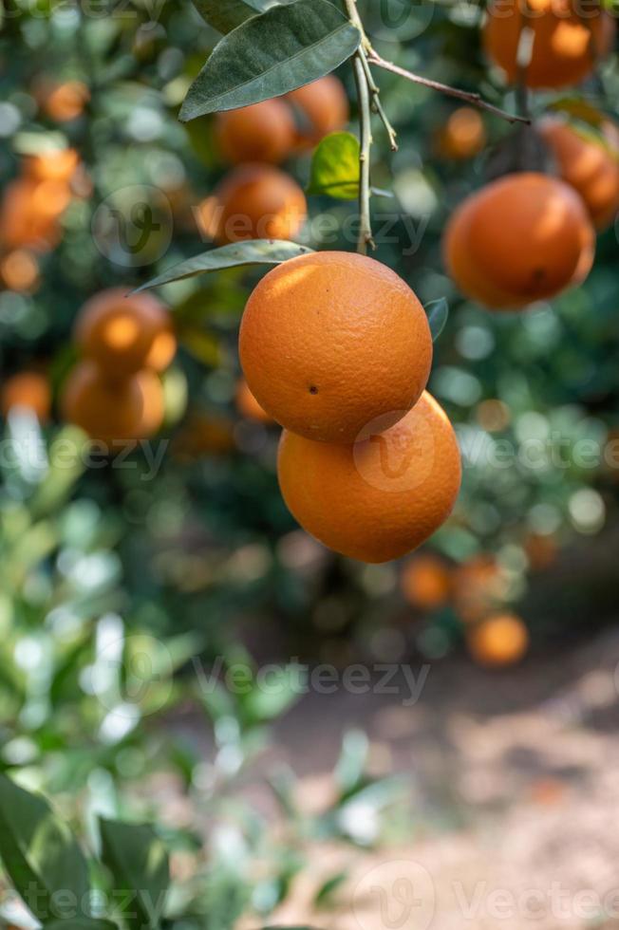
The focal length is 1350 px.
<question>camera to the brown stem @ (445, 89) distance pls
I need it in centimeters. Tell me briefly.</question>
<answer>The brown stem @ (445, 89) is at a depth of 54.1 cm.</answer>
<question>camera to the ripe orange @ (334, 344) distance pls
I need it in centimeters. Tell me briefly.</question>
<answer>The ripe orange @ (334, 344) is at a depth of 51.1 cm.</answer>
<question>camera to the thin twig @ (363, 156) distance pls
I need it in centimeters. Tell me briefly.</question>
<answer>The thin twig @ (363, 156) is at a depth of 53.0 cm.</answer>
